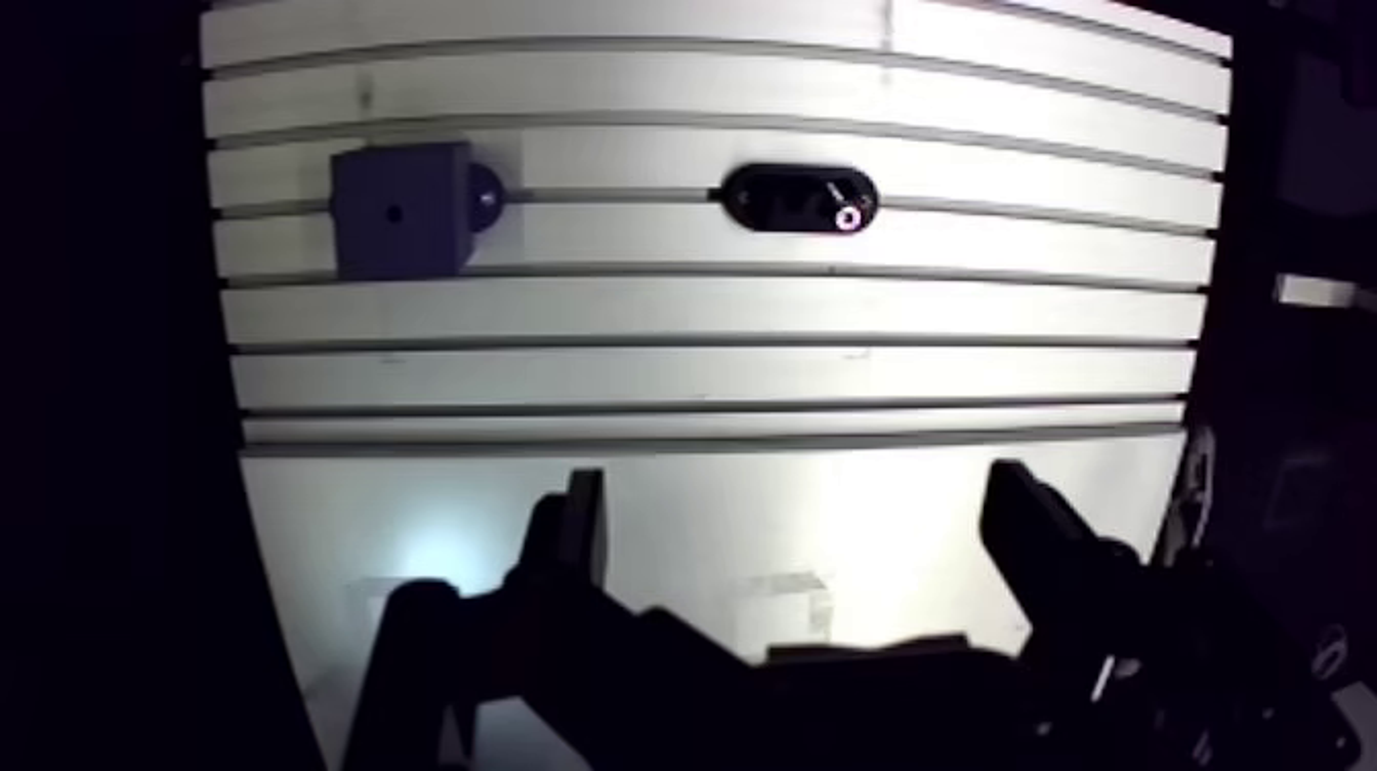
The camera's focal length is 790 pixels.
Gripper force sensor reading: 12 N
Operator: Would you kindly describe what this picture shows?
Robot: A dark gripper is in front of a white grooved panel that has a purple boxy object and a black, rounded oblong object on it, with dark surroundings on either side.
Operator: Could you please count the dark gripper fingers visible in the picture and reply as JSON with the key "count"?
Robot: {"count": 2}
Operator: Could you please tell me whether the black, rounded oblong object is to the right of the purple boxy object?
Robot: Yes, the black oblong object is to the right of the purple one.
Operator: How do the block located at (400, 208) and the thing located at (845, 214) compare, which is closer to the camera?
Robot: the block
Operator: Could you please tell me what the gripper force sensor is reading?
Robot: It reads 12 N.
